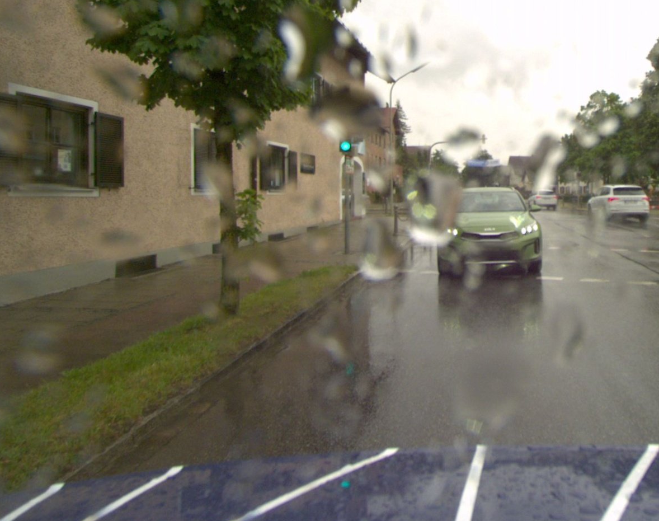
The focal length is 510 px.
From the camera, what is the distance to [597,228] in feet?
56.1

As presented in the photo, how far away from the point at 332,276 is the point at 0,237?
438 cm

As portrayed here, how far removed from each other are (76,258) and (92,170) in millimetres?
1313

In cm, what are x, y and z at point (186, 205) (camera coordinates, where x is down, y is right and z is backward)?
(-113, -256, -1116)

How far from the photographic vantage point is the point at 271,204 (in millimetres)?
14596

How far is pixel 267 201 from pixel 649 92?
34.4m

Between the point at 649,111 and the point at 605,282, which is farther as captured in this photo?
the point at 649,111

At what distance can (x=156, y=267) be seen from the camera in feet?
34.4

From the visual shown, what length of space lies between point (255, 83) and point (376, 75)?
65.7 ft

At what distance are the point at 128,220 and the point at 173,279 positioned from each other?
48.4 inches

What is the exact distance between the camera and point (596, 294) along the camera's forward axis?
6997 millimetres

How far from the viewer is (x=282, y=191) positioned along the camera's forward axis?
15.4 metres

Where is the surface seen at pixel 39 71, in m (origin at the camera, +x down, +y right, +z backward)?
(-2.60, -3.67, -8.03)

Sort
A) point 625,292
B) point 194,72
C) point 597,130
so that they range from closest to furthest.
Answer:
point 194,72, point 625,292, point 597,130

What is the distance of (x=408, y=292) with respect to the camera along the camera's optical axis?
8054 mm

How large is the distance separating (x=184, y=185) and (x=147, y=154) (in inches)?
45.6

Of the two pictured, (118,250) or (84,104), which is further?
(118,250)

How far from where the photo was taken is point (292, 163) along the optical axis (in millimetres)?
15708

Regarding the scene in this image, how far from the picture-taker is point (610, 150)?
1870 inches

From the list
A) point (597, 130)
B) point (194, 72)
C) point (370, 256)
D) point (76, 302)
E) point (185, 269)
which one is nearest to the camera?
point (194, 72)

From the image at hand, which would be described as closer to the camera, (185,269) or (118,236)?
(118,236)

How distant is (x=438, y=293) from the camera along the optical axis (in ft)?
26.0

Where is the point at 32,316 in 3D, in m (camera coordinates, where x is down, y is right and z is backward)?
(0.62, -3.48, -7.98)
